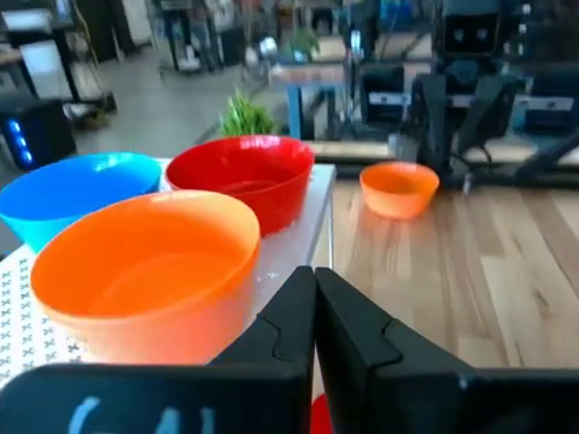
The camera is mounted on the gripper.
Report the depth value at the orange bowl at (147, 271).
a) 42 centimetres
b) 26 centimetres
Answer: b
Roughly how far is the orange bowl at (147, 271) from the spot at pixel (19, 312) in the actual scene?
a) 8 centimetres
b) 2 centimetres
c) 5 centimetres
d) 3 centimetres
Answer: a
So how far away from us is the spot at pixel (162, 251) in this picture?
a) 26 centimetres
b) 46 centimetres
c) 81 centimetres
Answer: a
Tell me the distance from the viewpoint to the spot at pixel (19, 312).
a) 48 centimetres
b) 34 centimetres
c) 17 centimetres
d) 24 centimetres
Answer: d
